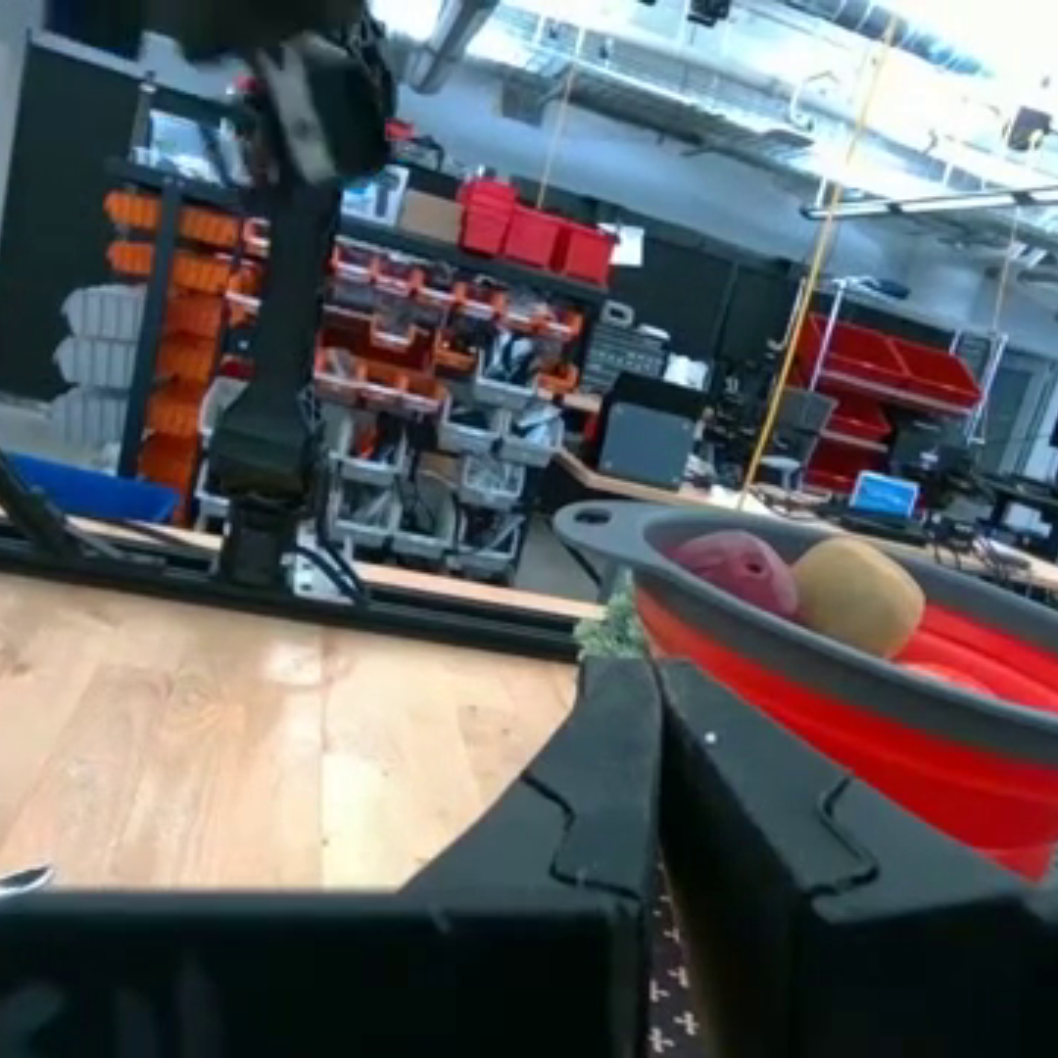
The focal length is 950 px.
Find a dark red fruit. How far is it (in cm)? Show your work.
Position in the image: (733, 565)
Opposite edges: (694, 541), (794, 591)
Span in pixels = sqrt((794 - 694)**2 + (591 - 541)**2) = 112 px
Physical span ~ 3.5 cm
Depth = focal length * physical span / span in pixels = 950 * 3.5 / 112 = 29.7 cm
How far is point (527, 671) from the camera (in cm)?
78.5
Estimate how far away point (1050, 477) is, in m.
5.54
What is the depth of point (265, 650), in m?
0.69
